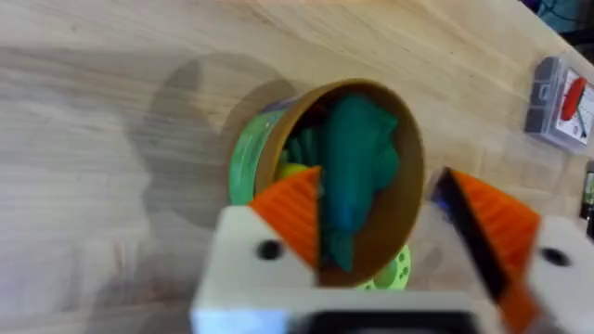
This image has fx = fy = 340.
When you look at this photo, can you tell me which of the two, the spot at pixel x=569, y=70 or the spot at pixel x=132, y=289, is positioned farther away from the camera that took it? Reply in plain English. Comparing the spot at pixel x=569, y=70 with the spot at pixel x=132, y=289, the object at greater depth is the spot at pixel x=569, y=70.
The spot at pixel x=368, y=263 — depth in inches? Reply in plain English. Along the camera's viewing axis, the spot at pixel x=368, y=263 is 9.9in out.
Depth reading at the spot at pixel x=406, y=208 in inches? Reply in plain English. The camera is separated from the spot at pixel x=406, y=208 by 10.4in.
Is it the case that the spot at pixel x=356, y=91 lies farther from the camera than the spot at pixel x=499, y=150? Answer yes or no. No
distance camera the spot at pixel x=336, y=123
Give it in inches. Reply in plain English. Measured from the camera, the spot at pixel x=336, y=123 is 9.4in away.
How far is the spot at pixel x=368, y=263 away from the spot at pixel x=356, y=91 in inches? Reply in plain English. The segment joining the spot at pixel x=368, y=263 and the spot at pixel x=356, y=91 has a length of 4.9in.
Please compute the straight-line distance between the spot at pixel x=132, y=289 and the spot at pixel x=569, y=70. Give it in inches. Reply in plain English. The spot at pixel x=132, y=289 and the spot at pixel x=569, y=70 are 26.4in apart.
